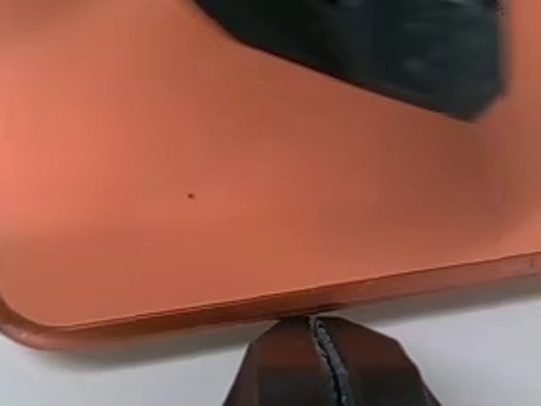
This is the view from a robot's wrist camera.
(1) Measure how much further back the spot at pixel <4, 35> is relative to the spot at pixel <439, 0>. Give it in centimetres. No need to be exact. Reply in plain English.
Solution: 2 centimetres more distance.
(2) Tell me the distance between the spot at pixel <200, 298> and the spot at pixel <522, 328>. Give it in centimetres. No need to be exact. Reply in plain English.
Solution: Close to 4 centimetres.
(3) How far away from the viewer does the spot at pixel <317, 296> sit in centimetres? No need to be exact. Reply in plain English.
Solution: It's roughly 9 centimetres from the lens.
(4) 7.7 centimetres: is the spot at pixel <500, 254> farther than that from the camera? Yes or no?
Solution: Yes.
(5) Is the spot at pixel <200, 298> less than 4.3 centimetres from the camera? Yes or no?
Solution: No.
